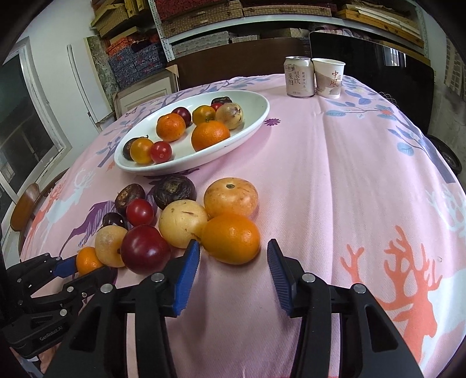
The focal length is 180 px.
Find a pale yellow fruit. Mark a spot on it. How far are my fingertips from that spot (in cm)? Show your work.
Where the fingertips would meet: pixel (235, 247), depth: about 12.9 cm
Pale yellow fruit: pixel (182, 223), depth: about 12.7 cm
Forward = object depth - fingertip depth = 12.7 - 12.9 = -0.2 cm
Right of the fingertips: about -3.9 cm
Down from the fingertips: about -1.8 cm
Total distance = sqrt(forward^2 + right^2 + down^2) = sqrt((-0.2)^2 + (-3.9)^2 + (-1.8)^2) = 4.3 cm
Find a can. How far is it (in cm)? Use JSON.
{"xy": [299, 76], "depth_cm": 27.9}
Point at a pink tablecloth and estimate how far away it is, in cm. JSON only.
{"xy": [349, 174], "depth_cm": 15.3}
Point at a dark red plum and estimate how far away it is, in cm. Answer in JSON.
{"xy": [144, 249], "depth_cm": 11.3}
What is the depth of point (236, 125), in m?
0.23
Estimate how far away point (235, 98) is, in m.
0.30
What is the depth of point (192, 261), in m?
0.10
